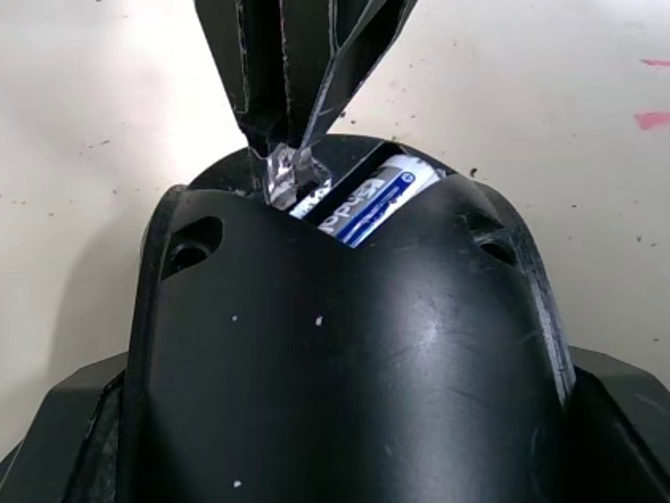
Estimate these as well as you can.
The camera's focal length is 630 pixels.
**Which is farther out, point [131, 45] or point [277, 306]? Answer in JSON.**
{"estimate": "point [131, 45]"}

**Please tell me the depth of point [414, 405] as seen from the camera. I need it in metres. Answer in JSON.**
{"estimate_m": 0.072}

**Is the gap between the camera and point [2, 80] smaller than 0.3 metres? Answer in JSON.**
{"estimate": true}

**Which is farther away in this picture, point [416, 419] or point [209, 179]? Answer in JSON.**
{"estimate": "point [209, 179]"}

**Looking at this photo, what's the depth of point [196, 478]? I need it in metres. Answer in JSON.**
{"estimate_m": 0.065}

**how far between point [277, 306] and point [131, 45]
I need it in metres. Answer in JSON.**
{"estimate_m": 0.100}

